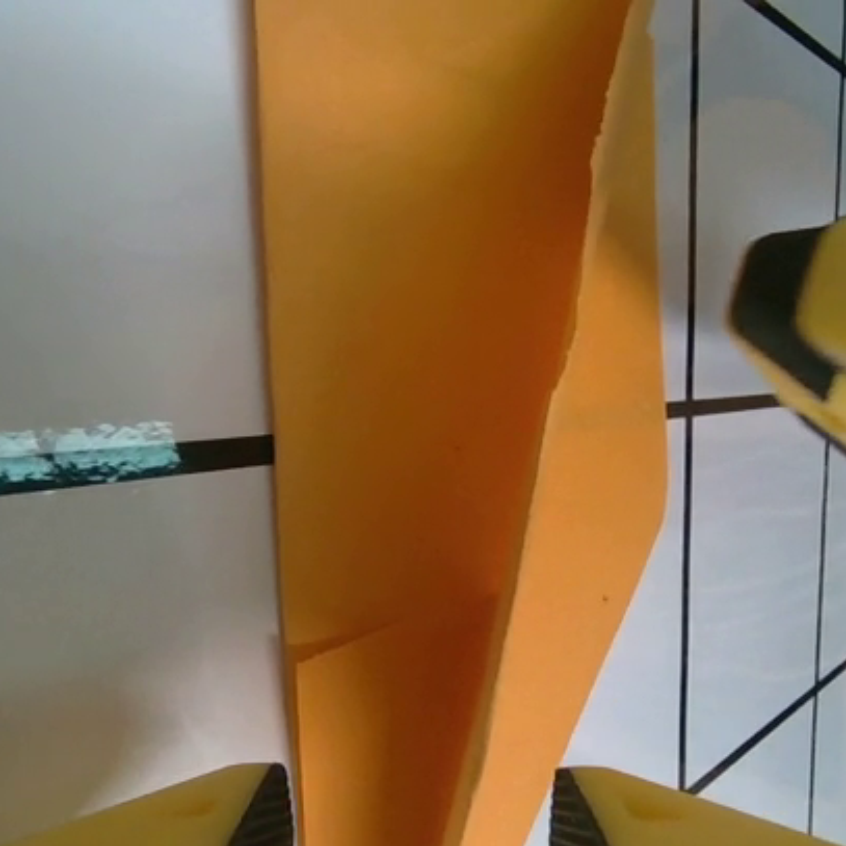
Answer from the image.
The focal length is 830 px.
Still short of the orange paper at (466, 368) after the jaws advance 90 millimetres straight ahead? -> No
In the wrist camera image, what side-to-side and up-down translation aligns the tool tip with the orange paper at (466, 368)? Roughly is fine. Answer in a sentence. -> That's 7 millimetres to the right and 33 millimetres up.
